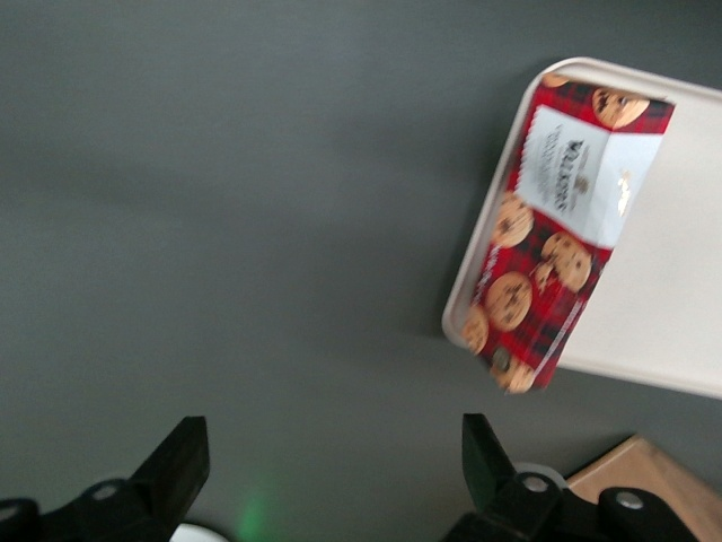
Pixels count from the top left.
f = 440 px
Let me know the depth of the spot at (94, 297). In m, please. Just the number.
0.444
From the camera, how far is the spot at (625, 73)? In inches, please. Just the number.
12.6
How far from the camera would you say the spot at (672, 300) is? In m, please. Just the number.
0.412
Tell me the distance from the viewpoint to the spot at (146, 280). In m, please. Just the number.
0.431
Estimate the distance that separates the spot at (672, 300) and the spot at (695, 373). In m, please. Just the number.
0.101
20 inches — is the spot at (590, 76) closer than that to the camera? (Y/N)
Y
